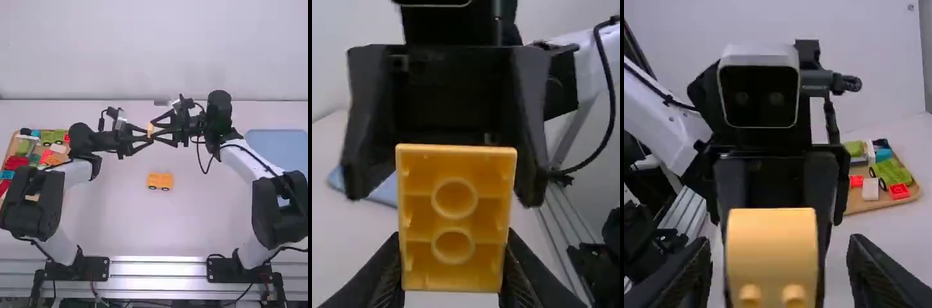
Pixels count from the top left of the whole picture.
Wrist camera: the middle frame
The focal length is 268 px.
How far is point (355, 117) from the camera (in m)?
0.092
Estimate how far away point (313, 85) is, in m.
0.734
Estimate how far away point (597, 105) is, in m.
0.822
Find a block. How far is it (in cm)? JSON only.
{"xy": [454, 219], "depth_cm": 7.7}
